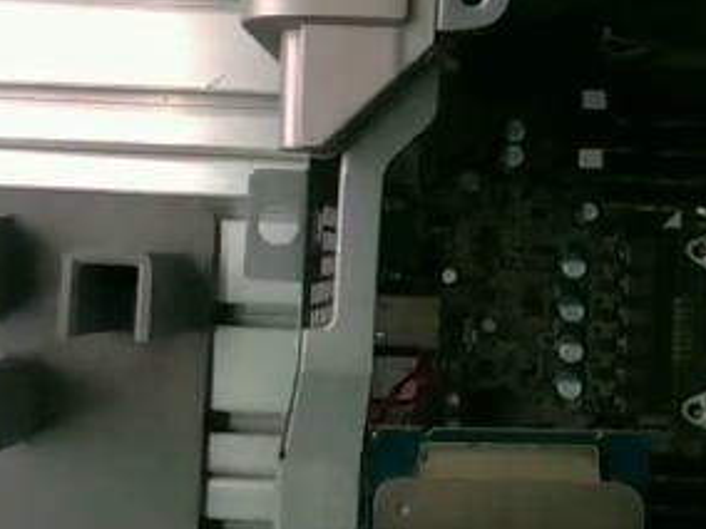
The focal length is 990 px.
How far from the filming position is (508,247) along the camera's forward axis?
34.5 centimetres

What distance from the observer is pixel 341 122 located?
8.01 inches

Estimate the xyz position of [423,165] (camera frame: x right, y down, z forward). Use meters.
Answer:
(0.025, -0.035, 0.348)

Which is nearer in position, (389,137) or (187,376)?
(389,137)

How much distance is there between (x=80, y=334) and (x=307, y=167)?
6.10 inches

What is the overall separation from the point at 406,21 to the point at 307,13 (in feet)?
0.067

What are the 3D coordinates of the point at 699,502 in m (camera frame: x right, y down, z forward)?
(0.120, 0.082, 0.338)

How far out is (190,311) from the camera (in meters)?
0.375

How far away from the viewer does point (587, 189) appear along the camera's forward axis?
33.9cm

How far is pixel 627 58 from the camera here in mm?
326

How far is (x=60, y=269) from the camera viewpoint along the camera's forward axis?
380mm

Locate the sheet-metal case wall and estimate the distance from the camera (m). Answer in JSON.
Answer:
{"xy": [309, 326], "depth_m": 0.219}

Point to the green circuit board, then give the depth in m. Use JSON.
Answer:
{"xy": [528, 299], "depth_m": 0.344}

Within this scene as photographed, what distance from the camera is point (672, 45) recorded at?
319 mm

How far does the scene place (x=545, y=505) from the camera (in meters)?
0.154

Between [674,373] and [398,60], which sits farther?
[674,373]

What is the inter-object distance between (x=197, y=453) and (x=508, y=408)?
0.116m

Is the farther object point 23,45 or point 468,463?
point 23,45

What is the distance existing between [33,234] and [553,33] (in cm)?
20.8
